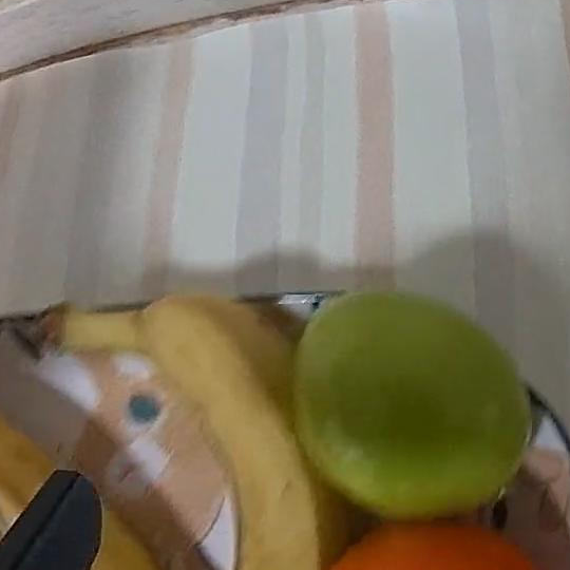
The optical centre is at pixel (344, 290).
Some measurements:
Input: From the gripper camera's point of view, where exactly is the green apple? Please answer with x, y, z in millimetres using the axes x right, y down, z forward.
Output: (15, 24, 144)
